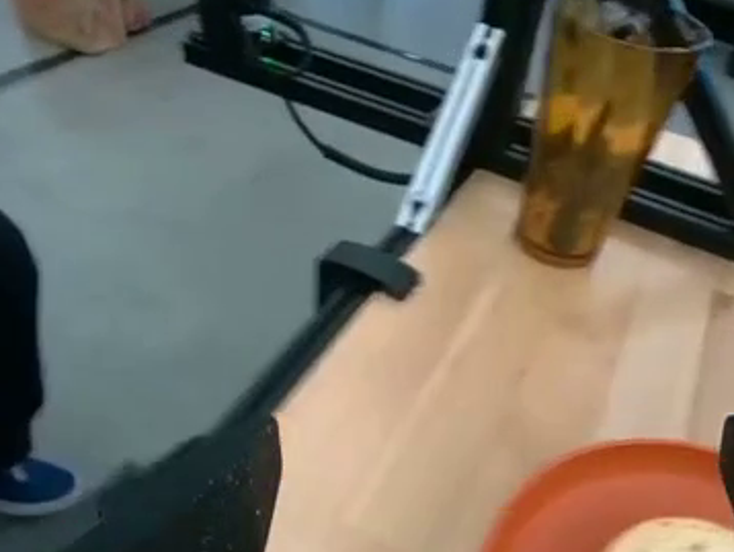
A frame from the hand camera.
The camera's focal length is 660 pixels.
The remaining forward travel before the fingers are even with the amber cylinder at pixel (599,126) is 31.2 cm.
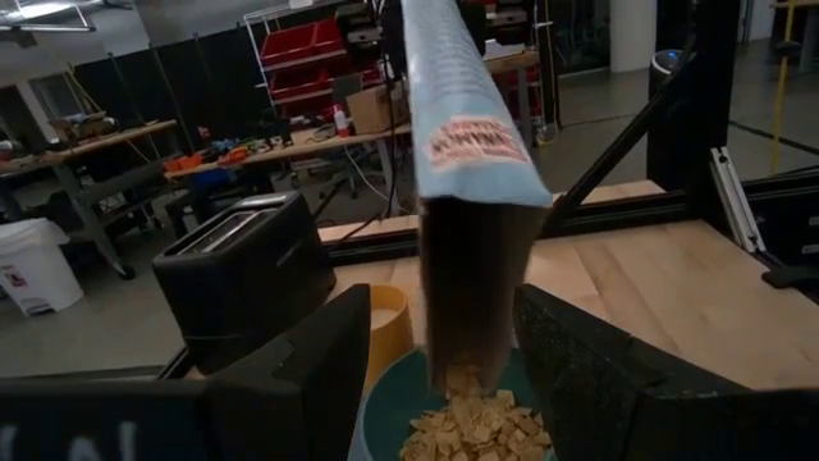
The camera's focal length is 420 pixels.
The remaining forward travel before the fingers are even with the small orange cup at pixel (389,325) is 22.5 cm.
